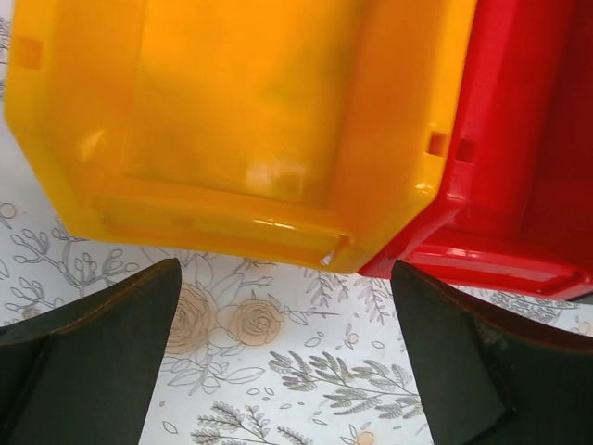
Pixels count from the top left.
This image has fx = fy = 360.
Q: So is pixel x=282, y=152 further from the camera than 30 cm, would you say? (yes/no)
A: no
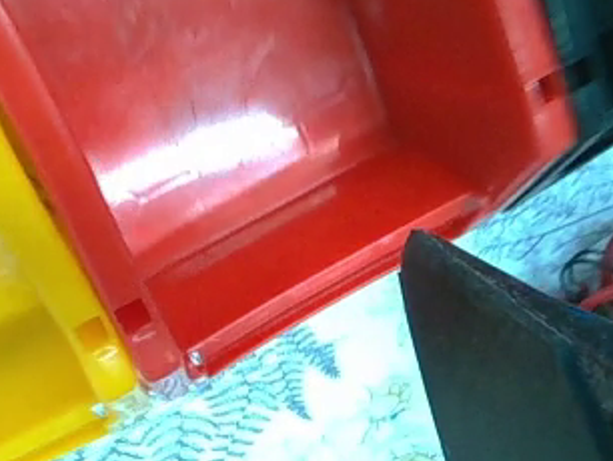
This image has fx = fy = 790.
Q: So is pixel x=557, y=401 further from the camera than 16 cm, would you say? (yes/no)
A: no
